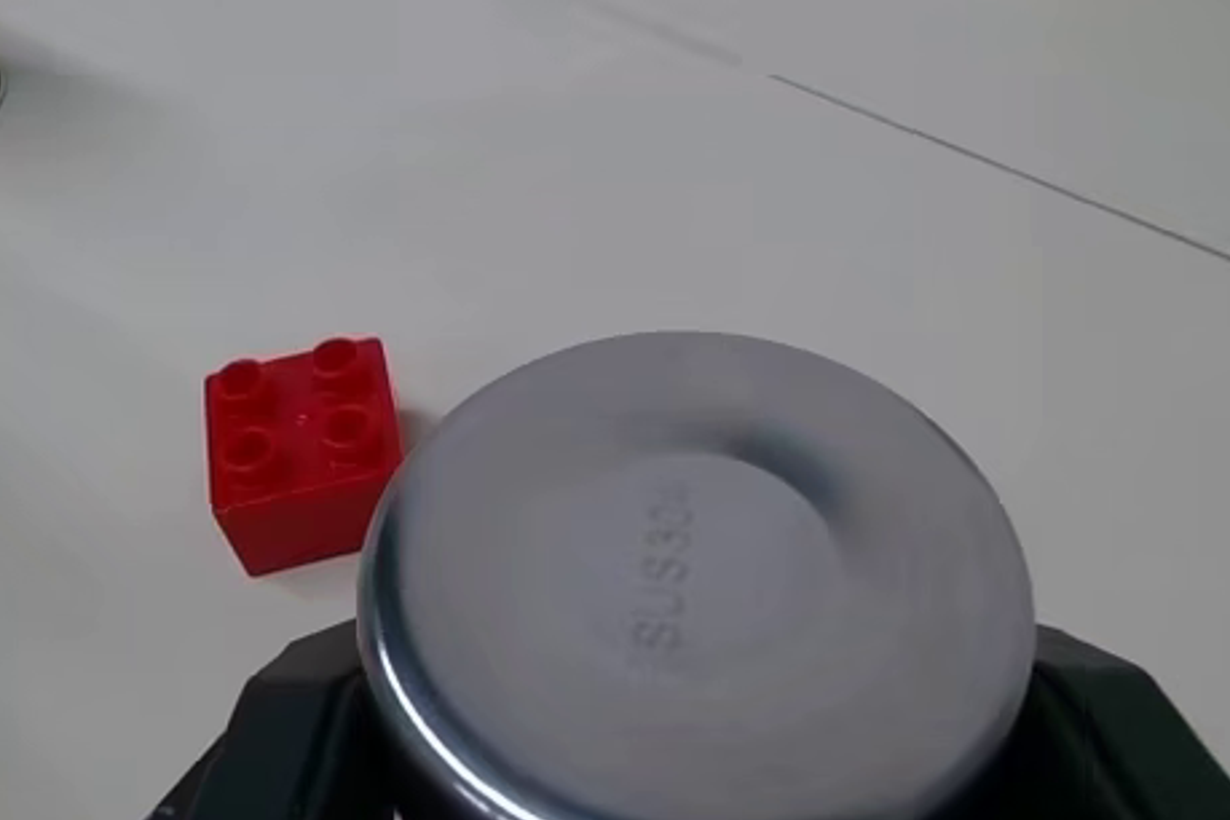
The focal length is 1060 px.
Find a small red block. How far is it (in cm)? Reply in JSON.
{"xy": [306, 446], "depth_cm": 17.3}
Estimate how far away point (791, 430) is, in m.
0.084
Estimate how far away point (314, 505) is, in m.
0.171
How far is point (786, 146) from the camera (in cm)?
25.9
